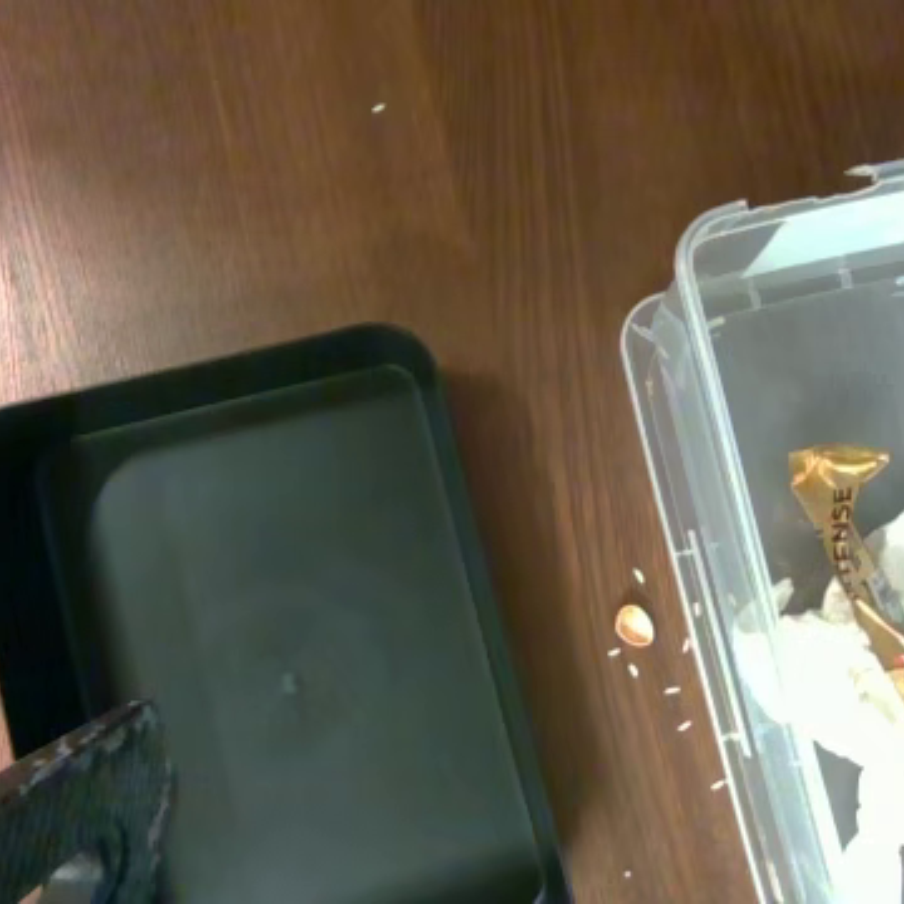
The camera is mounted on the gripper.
Q: Does the black tray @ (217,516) appear on the left or right relative to the tool tip?
A: left
Q: fingertips to the black tray, forward component along the tool axis only?
A: about 0.234 m
